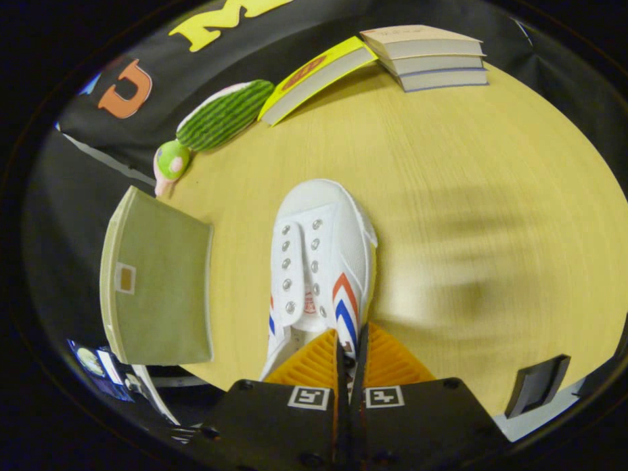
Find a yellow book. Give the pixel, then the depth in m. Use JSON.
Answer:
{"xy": [317, 78], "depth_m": 0.289}

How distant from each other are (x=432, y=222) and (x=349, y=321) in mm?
130

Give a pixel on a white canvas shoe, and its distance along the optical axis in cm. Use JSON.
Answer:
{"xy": [324, 244], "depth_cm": 14.8}

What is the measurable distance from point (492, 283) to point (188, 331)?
0.396 meters

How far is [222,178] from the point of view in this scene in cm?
42.2

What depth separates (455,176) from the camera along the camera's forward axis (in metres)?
0.181

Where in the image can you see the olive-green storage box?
(158, 285)

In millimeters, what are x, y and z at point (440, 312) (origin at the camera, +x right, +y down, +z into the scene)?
(103, 75, 149)

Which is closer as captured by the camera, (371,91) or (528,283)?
(528,283)

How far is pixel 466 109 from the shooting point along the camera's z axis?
0.201m

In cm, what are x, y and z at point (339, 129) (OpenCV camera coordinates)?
(3.2, -18.7, 29.8)

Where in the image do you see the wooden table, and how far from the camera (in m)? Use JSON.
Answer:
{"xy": [486, 170], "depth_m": 0.164}

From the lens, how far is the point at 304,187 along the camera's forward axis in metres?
0.188

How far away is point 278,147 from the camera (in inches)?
14.10

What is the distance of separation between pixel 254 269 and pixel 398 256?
0.614 ft

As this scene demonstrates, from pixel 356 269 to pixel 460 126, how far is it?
0.823 feet

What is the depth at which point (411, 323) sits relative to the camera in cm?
15.9

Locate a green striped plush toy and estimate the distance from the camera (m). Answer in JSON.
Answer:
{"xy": [222, 116], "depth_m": 0.396}

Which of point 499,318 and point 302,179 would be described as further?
point 302,179

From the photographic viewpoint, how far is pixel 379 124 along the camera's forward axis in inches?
10.31

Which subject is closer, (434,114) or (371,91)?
(434,114)

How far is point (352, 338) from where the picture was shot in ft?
0.376
